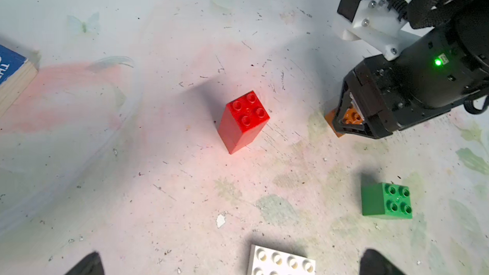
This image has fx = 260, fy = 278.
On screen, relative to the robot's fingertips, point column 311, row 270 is lower.
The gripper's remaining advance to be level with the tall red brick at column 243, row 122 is 0.144 m.
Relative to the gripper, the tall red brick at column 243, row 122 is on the right.
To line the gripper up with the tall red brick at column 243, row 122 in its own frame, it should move 0.010 m to the right and 0.032 m down.
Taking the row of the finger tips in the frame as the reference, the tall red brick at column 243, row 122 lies above it.
